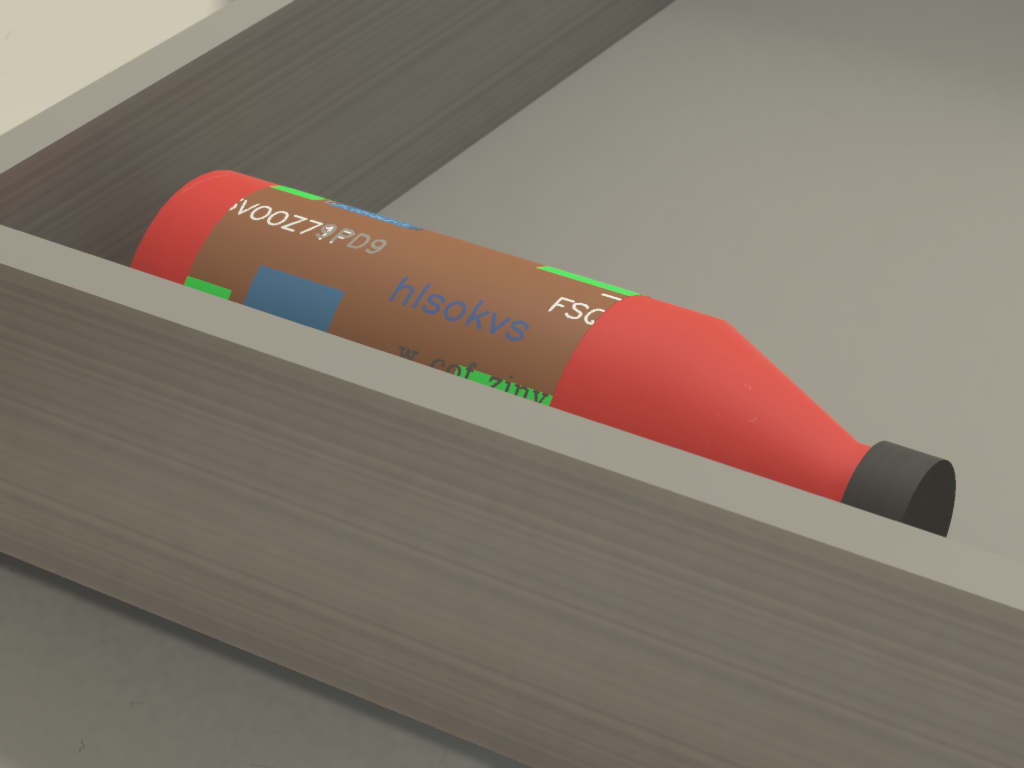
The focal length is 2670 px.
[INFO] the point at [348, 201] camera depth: 689 millimeters
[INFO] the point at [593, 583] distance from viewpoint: 485 millimeters
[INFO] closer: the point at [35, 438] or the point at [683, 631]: the point at [683, 631]
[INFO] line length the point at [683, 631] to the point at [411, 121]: 259 millimeters
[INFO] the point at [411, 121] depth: 704 millimeters
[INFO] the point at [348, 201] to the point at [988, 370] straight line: 170 millimeters
